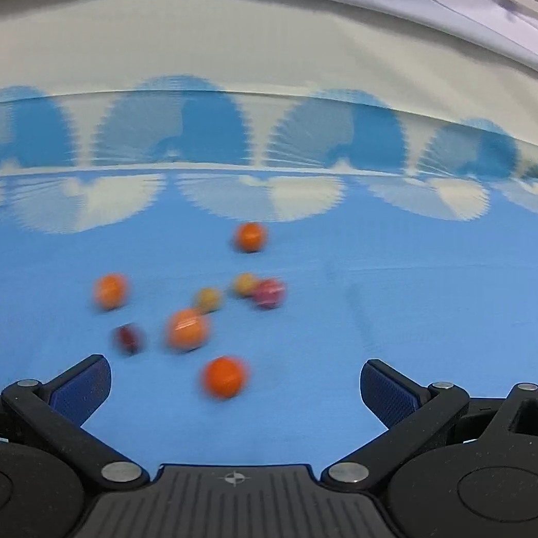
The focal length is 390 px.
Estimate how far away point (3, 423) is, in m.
0.077
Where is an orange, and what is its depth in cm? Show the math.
Location: (188, 330)
Opposite edges: (167, 330), (208, 330)
Span in pixels = 208 - 167 = 41 px
True span ≈ 3.9 cm
Distance from the camera = focal length * true span / span in pixels = 390 * 3.9 / 41 = 37.1 cm
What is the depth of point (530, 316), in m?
0.374
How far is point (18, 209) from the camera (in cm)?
58.4
